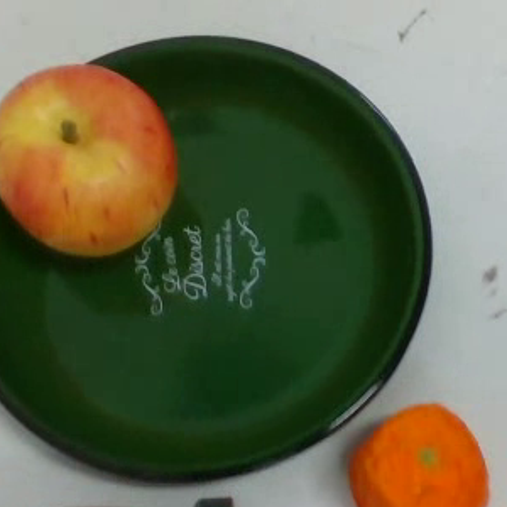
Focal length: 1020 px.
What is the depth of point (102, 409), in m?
0.47
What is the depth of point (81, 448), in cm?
44.9
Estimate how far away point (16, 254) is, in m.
0.49
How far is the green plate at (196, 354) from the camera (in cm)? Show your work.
Real size ≈ 22.0 cm
Edge pixels: (20, 420), (370, 107)
Apparent size = √((370 − 20)² + (420 − 107)²) = 470 px
Distance from the camera = focal length × real size / apparent size = 1020 × 22.0 / 470 = 47.7 cm
